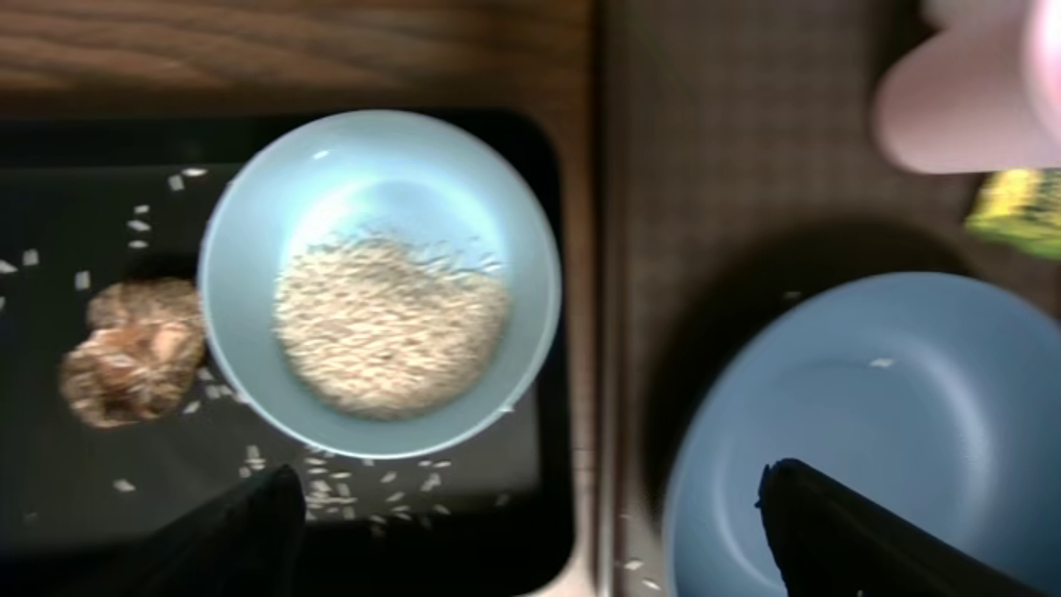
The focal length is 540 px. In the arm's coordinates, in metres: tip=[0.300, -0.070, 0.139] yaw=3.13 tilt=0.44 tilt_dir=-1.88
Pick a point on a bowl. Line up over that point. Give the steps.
Bowl: pixel (373, 173)
Going straight down, the gripper lands at: (491, 379)
Error right in the picture ≈ -0.047 m
Error up in the picture ≈ 0.079 m
Picture right, in the arm's axes = (cos(yaw), sin(yaw)) = (cos(3.13), sin(3.13)) = (-1.000, 0.012)
Picture up, in the arm's axes = (-sin(yaw), cos(yaw)) = (-0.012, -1.000)
Move = error right × picture right + error up × picture up = -0.047 × (-1.000, 0.012) + 0.079 × (-0.012, -1.000) = (0.046, -0.080) m
New position = tip + move = (0.300, -0.070) + (0.046, -0.080) = (0.346, -0.150) m
Length of the move = √(0.046² + (-0.080)²) = 0.092 m
Lined up already (within 0.02 m)? 0.092 ≥ 0.02, so no
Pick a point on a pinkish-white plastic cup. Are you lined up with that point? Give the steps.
Pinkish-white plastic cup: pixel (967, 115)
Going straight down, the gripper lands at: (491, 379)
Error right in the picture ≈ 0.176 m
Error up in the picture ≈ 0.101 m
Picture right, in the arm's axes = (cos(yaw), sin(yaw)) = (cos(3.13), sin(3.13)) = (-1.000, 0.012)
Picture up, in the arm's axes = (-sin(yaw), cos(yaw)) = (-0.012, -1.000)
Move = error right × picture right + error up × picture up = 0.176 × (-1.000, 0.012) + 0.101 × (-0.012, -1.000) = (-0.177, -0.099) m
New position = tip + move = (0.300, -0.070) + (-0.177, -0.099) = (0.123, -0.169) m
Length of the move = √((-0.177)² + (-0.099)²) = 0.203 m
Lined up (within 0.02 m)? 0.203 ≥ 0.02, so no
